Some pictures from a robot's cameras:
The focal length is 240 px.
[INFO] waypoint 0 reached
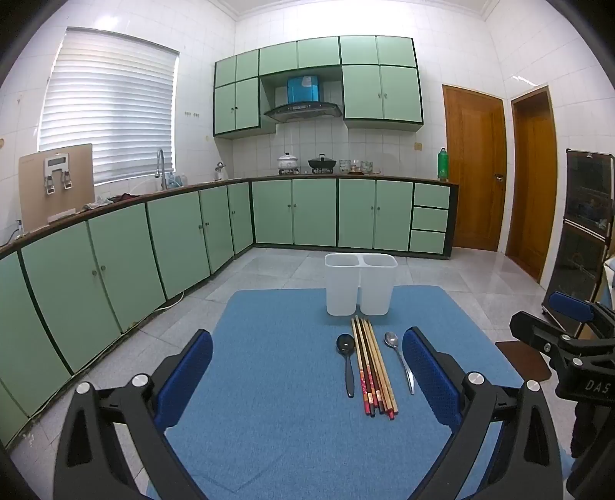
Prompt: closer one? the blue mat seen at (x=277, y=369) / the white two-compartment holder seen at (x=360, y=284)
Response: the blue mat

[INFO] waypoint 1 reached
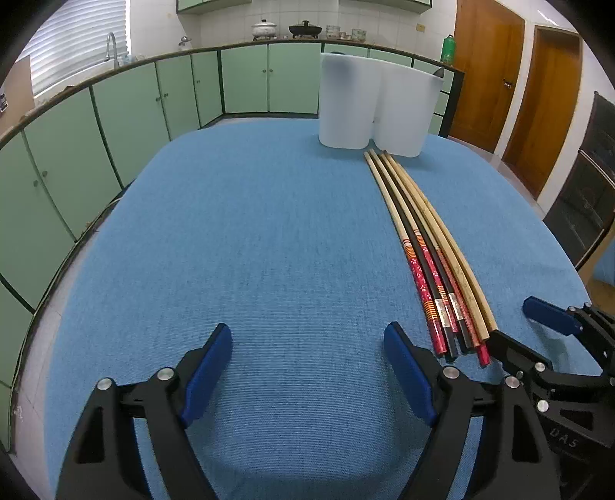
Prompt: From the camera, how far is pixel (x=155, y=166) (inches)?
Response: 9.5 inches

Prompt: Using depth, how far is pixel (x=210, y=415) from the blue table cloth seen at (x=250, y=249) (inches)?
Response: 4.2 inches

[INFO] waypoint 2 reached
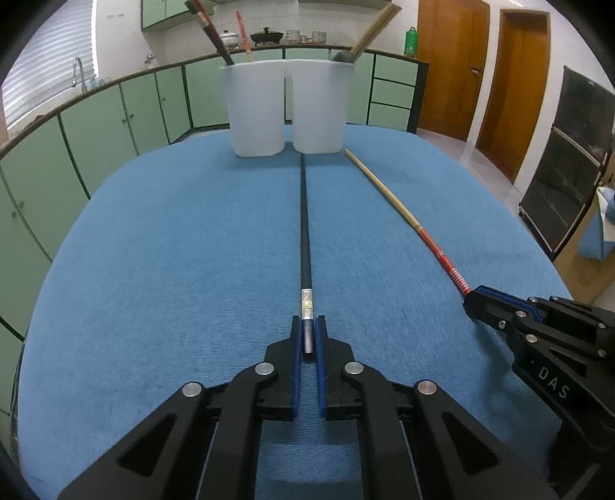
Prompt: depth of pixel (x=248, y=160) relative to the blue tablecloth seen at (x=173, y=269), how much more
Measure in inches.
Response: 4.3 inches

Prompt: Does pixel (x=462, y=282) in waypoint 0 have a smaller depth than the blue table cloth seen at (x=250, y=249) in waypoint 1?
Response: nope

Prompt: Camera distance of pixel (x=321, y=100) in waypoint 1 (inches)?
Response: 9.0 inches

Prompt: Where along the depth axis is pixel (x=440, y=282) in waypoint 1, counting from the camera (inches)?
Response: 5.6 inches

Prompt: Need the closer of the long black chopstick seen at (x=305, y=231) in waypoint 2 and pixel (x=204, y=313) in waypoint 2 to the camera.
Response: pixel (x=204, y=313) in waypoint 2

